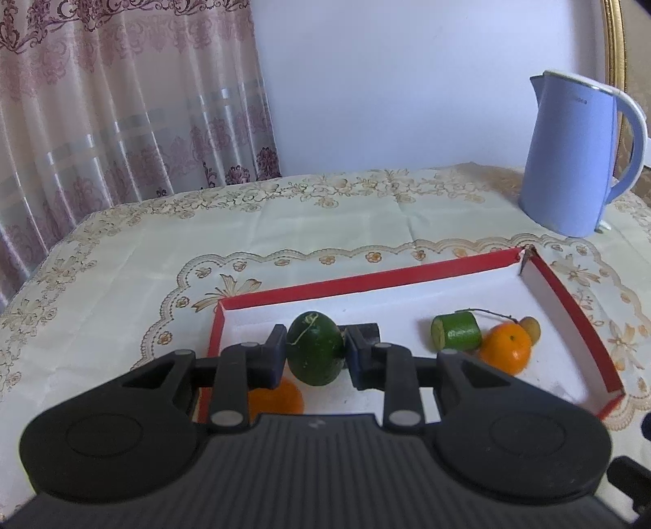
Let me know the depth of point [503, 333].
7 in.
Distance from camera to point [297, 10] minus distance to point [399, 315]: what is it?
22 in.
depth from camera for point [287, 281]
13 in.
closer to camera: point [136, 140] or point [491, 261]?
Point [491, 261].
